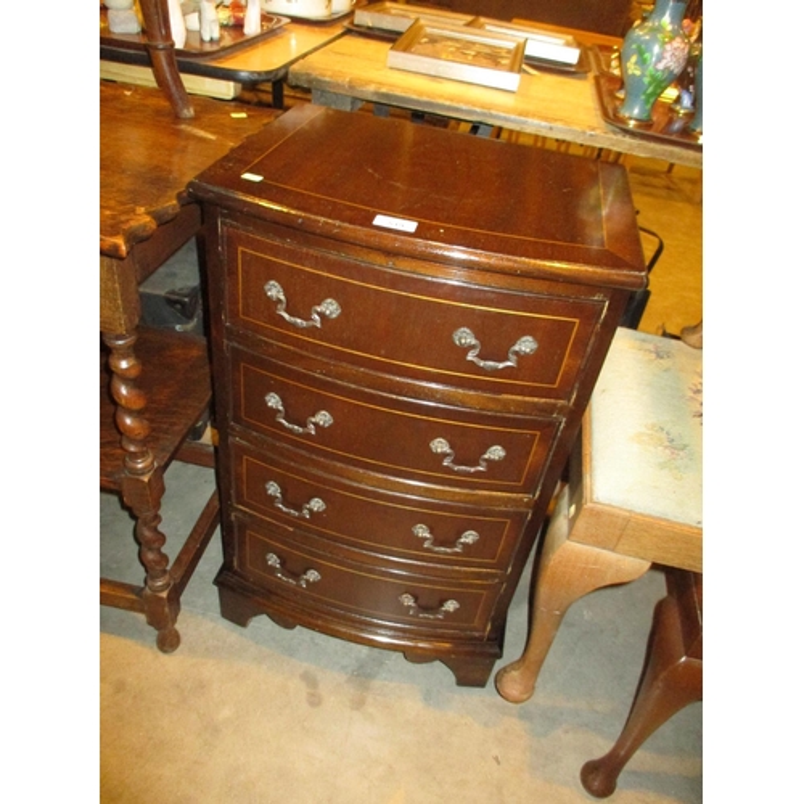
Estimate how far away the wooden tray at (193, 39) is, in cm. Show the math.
Edges: (99, 29), (287, 23)
Real size ≈ 37.8 cm
Size in the image = sqrt((287 - 99)^2 + (29 - 23)^2) = 188 px
Focal length ≈ 620 px
Distance = focal length * real size / size in the image = 620 * 37.8 / 188 = 124.7 cm
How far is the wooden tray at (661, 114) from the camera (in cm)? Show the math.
Edges: (596, 91), (702, 146)
Real size ≈ 21.8 cm
Size in the image = sqrt((702 - 596)^2 + (146 - 91)^2) = 119 px
Distance = focal length * real size / size in the image = 620 * 21.8 / 119 = 113.6 cm
